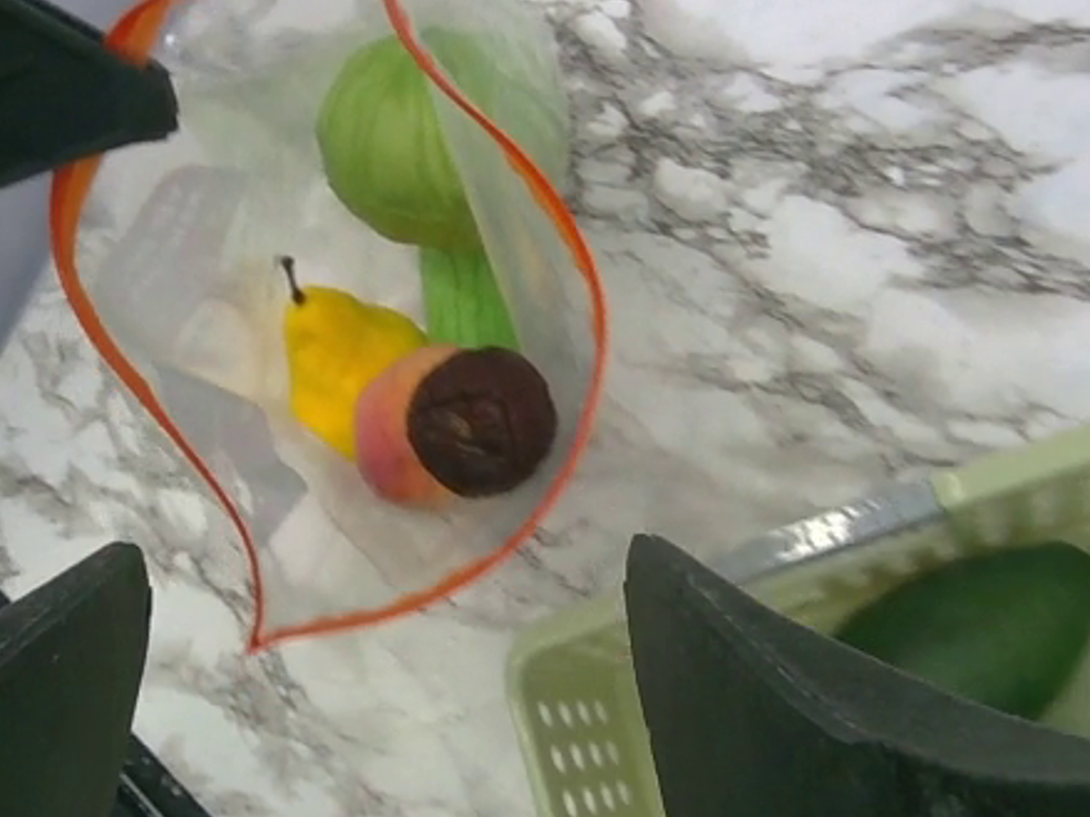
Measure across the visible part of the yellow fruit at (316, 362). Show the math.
Real size ≈ 5.3 cm
Edges: (291, 403), (355, 299)
Apparent size = √((355 - 291)² + (403 - 299)²) = 122 px
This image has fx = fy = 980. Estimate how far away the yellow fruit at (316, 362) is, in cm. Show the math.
Distance from the camera = focal length × real size / apparent size = 980 × 5.3 / 122 = 42.6 cm
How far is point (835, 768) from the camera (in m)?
0.073
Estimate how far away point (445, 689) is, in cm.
42.8
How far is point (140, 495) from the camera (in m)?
0.552
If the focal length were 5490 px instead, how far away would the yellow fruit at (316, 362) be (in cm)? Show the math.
Distance from the camera = focal length × real size / apparent size = 5490 × 5.3 / 122 = 238.5 cm
